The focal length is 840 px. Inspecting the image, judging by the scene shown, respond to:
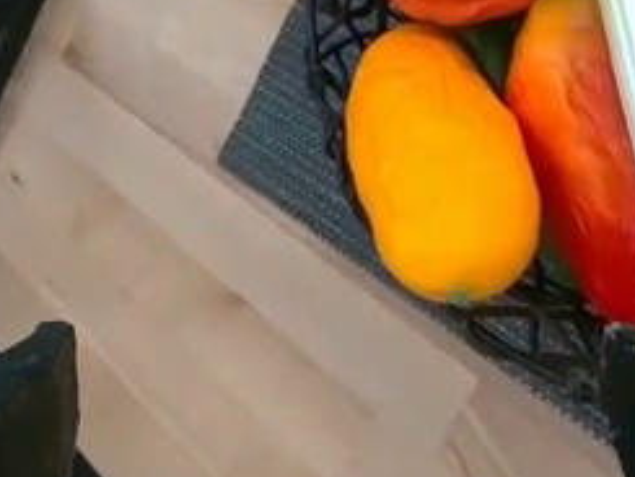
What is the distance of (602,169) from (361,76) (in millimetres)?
86

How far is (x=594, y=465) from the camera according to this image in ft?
1.184

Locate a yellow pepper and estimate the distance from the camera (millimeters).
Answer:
[444,164], 259 millimeters

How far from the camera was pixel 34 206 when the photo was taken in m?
0.578

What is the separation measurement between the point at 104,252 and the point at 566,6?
34.9cm

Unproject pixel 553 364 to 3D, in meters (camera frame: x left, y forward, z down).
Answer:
(-0.072, 0.266, 0.039)

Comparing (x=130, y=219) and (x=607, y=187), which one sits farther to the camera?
(x=130, y=219)

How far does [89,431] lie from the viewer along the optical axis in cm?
52.5

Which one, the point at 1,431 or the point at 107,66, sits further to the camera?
the point at 107,66

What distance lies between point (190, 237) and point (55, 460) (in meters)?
0.405

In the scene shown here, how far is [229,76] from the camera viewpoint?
0.493 metres

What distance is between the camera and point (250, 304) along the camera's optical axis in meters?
0.467

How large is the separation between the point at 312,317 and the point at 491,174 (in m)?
0.203

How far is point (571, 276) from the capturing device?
291 mm

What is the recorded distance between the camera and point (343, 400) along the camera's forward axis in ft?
1.408

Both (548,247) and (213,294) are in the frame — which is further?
(213,294)

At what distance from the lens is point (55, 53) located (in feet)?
1.913

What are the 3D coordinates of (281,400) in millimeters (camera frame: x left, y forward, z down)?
(20, 450, 86)
